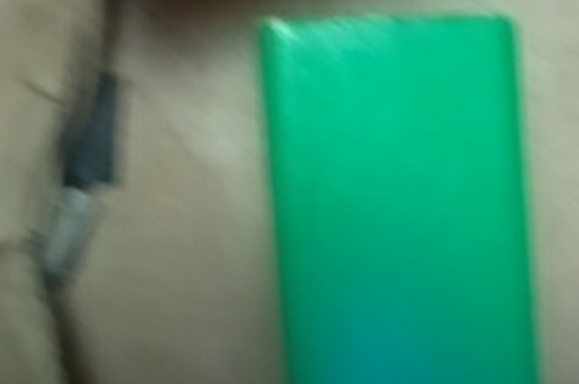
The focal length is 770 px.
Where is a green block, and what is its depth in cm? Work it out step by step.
Position in the image: (394, 114)
Edges: (279, 239), (526, 222)
Size in pixels = sqrt((526 - 279)^2 + (239 - 222)^2) = 248 px
True size ≈ 2.7 cm
Distance = focal length * true size / size in pixels = 770 * 2.7 / 248 = 8.4 cm
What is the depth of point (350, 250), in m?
0.08
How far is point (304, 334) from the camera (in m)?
0.08
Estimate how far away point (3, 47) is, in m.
0.09
